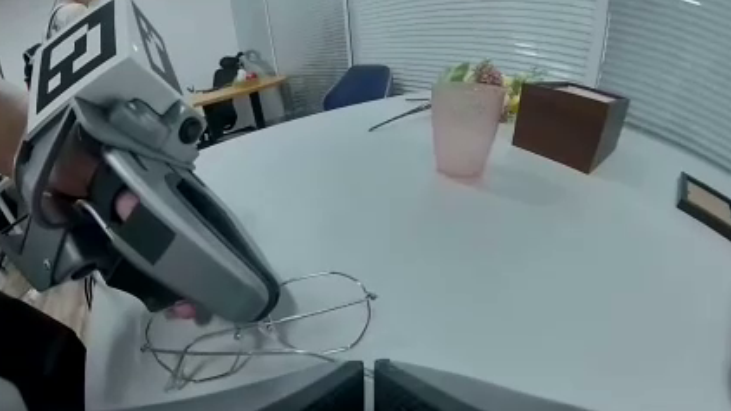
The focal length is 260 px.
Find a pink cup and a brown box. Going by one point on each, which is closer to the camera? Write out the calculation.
Pink cup: pixel (463, 110), depth ≈ 23.3 cm
Brown box: pixel (572, 125), depth ≈ 27.9 cm
Comparison: 23.3 < 27.9
Closer to the camera: pink cup
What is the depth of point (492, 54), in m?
0.705
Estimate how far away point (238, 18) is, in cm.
226.4
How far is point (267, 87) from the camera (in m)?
1.534
